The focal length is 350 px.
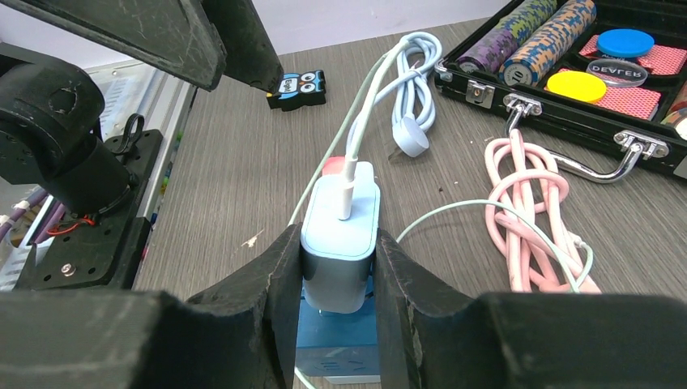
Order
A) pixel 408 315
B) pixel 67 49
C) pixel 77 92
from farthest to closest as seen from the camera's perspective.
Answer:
pixel 67 49 → pixel 77 92 → pixel 408 315

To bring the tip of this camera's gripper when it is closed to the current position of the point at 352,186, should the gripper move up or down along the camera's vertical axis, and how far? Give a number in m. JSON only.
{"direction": "up", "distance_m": 0.020}

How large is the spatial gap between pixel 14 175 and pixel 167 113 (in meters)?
0.200

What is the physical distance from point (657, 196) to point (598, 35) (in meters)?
0.234

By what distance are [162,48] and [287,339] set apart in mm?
105

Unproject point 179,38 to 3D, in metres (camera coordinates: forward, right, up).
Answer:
(0.118, -0.056, 0.053)

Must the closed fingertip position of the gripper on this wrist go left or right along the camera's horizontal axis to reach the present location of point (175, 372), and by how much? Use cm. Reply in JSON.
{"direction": "left", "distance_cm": 1.6}

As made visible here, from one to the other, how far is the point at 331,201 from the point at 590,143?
11.24 inches

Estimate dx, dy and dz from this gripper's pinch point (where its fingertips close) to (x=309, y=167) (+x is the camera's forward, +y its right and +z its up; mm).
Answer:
(205, -33, 45)

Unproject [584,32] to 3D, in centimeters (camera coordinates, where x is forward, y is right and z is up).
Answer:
(39.0, 26.9, 18.4)

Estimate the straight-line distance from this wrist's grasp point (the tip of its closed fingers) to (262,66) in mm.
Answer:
86

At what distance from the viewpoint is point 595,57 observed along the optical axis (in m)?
0.370

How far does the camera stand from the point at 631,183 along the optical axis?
0.288 metres

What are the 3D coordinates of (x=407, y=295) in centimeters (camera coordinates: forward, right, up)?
(7.8, 1.4, -2.2)

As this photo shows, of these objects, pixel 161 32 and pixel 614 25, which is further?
pixel 614 25

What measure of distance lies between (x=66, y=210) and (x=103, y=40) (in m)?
0.325

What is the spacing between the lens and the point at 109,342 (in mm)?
32

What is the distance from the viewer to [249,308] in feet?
0.215

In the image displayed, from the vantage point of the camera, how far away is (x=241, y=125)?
416 millimetres

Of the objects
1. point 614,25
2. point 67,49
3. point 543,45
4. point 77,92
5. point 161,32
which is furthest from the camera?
point 67,49

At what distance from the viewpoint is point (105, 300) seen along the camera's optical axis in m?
0.033

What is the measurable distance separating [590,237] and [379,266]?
230 millimetres

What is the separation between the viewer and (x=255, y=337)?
69 millimetres

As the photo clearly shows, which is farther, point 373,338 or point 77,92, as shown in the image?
point 77,92

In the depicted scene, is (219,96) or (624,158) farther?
(219,96)

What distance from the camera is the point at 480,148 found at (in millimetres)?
336

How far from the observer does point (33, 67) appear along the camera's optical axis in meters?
0.263
